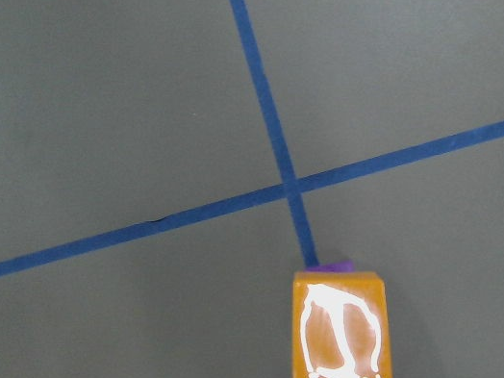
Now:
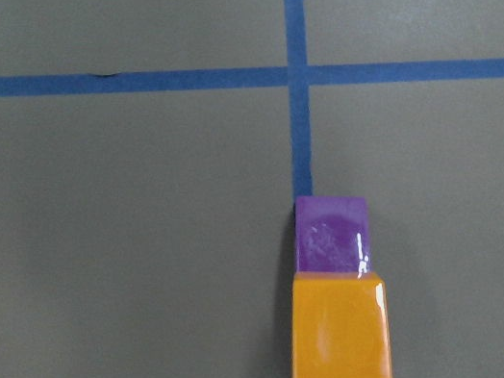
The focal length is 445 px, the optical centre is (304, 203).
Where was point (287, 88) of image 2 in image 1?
[285, 199]
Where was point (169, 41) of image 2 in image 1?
[196, 185]
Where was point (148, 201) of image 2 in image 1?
[206, 303]
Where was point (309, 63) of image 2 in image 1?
[297, 177]
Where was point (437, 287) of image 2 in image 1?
[429, 323]
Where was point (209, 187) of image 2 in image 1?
[246, 283]
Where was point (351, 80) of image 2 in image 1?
[331, 182]
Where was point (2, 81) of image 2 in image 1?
[90, 239]
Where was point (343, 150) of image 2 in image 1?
[336, 235]
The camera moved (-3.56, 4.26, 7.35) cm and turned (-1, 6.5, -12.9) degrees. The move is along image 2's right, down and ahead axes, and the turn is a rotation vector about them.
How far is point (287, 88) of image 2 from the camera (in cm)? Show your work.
In image 1: (285, 199)
Lens distortion: small
Corrected for the turn = (285, 199) rotated by (1, -6.5, 12.9) degrees = (237, 181)
Disparity in y = 181 - 88 = 93 px
Pixels from centre = 181 - 203 = -22 px
Depth = (focal length * move down - pixels from centre * move ahead) / disparity = (445 * 4.26 - (-22) * 7.35) / 93 = (1895.7 - (-161.7)) / 93 = 2057.4 / 93 = 22.1 cm
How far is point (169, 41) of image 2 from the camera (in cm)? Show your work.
In image 1: (196, 185)
Lens distortion: small
Corrected for the turn = (196, 185) rotated by (1, -6.5, 12.9) degrees = (149, 146)
Disparity in y = 146 - 41 = 105 px
Pixels from centre = 146 - 203 = -57 px
Depth = (focal length * move down - pixels from centre * move ahead) / disparity = (445 * 4.26 - (-57) * 7.35) / 105 = (1895.7 - (-418.95)) / 105 = 2314.65 / 105 = 22.0 cm
